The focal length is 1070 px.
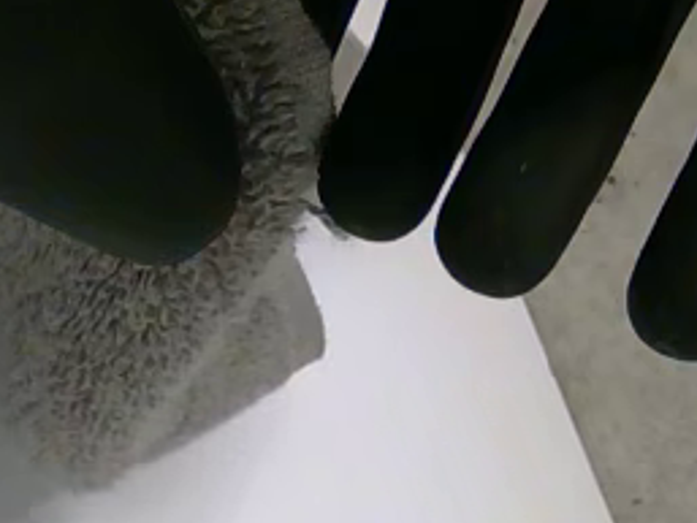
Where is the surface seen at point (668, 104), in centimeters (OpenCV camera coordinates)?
(18.7, -9.2, 62.8)

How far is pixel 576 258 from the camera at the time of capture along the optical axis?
0.652 m

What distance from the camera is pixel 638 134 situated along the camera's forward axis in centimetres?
63.5

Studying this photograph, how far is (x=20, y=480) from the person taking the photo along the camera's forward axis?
0.224 m

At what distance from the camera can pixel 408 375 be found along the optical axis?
1.434 feet

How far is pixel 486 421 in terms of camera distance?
1.658 ft

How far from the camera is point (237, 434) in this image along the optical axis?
0.304 meters

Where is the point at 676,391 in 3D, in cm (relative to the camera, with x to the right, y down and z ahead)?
(19.6, 7.8, 63.2)

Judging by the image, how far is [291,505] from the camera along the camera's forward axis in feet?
1.027

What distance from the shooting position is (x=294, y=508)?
0.314 m

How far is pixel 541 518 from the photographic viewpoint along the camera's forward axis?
0.519m

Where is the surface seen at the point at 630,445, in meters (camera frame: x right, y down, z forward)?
(0.172, 0.113, 0.644)
